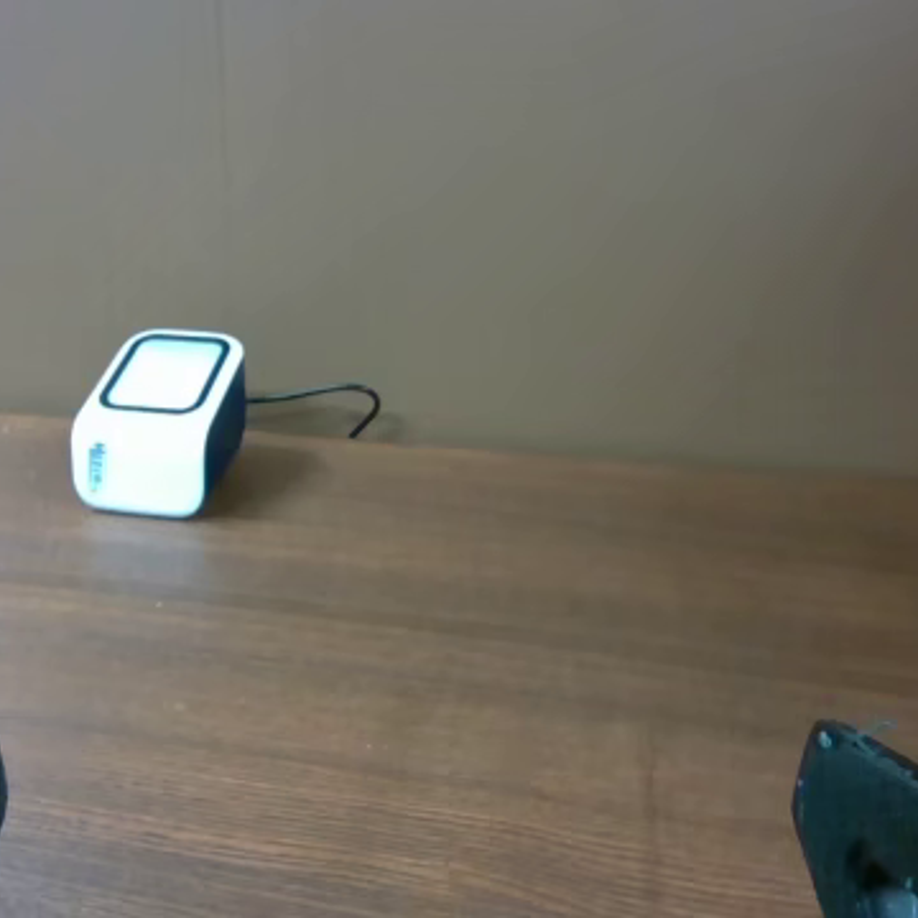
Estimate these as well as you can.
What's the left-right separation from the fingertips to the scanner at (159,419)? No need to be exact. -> Left 15 centimetres
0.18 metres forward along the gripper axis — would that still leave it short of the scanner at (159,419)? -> Yes
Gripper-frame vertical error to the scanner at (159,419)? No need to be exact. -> Down 12 centimetres
